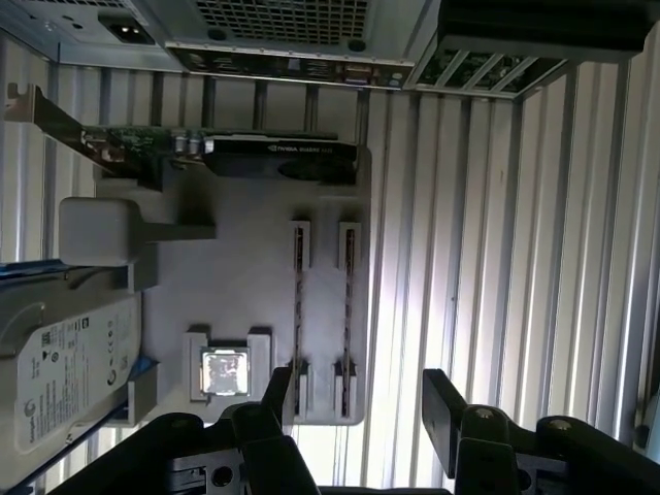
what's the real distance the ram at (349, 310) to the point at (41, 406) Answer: The 3D distance between the ram at (349, 310) and the point at (41, 406) comes to 19.5 centimeters.
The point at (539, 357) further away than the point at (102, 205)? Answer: yes
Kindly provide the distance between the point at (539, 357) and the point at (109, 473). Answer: The distance separating the point at (539, 357) and the point at (109, 473) is roughly 32.2 centimeters.
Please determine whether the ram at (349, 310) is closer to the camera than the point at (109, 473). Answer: no
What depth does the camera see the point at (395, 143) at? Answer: The estimated depth of the point at (395, 143) from the camera is 30.8 centimeters.
